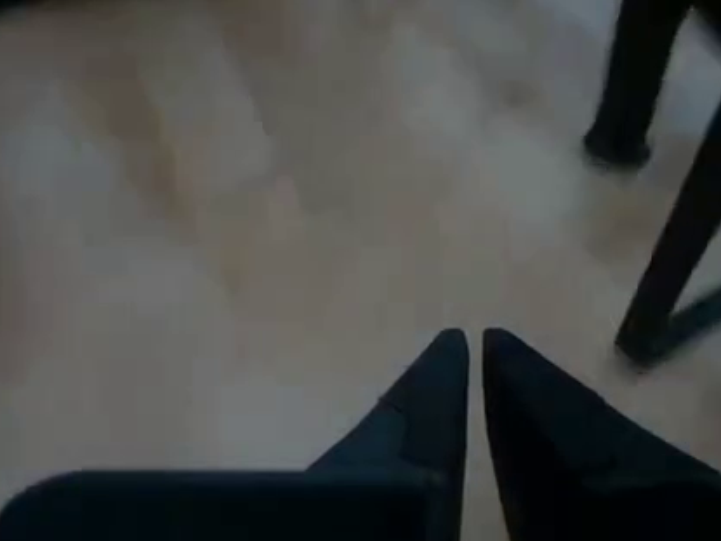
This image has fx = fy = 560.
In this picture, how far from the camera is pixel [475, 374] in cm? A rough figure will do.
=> About 18 cm.
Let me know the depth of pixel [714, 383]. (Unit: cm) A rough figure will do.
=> Depth: 17 cm.
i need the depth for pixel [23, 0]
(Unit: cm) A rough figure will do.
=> It's about 39 cm away.
